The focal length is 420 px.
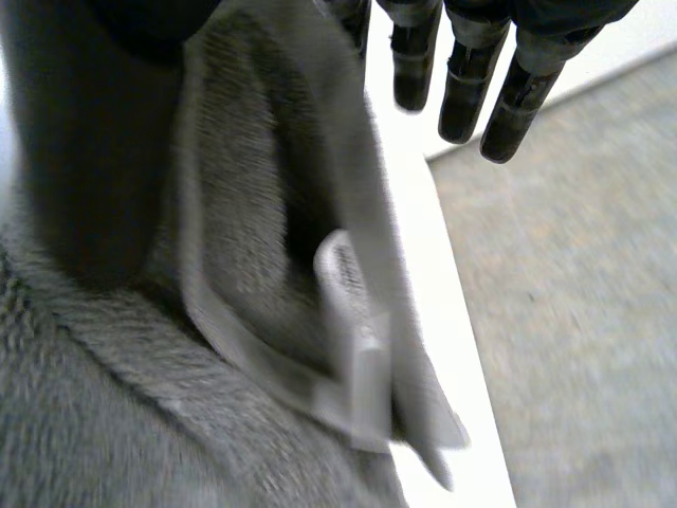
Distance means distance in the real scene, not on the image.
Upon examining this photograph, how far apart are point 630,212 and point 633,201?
0.061ft

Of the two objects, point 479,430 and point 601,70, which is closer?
point 479,430

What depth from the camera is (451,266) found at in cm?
69.7

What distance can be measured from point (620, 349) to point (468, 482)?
283mm

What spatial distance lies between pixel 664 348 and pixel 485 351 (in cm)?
21.9

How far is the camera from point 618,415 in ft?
1.66

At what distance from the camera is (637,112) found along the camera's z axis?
0.68 meters

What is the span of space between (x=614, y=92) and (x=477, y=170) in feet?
0.85

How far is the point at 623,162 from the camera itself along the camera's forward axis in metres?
0.65

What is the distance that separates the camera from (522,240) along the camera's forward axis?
0.68 m

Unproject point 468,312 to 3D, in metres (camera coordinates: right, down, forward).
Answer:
(0.215, 0.100, 0.672)

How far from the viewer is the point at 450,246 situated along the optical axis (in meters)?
0.74

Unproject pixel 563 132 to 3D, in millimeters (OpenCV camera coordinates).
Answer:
(407, -210, 737)

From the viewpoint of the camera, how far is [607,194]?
64.2 cm

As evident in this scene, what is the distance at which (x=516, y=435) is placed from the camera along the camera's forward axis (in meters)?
0.56
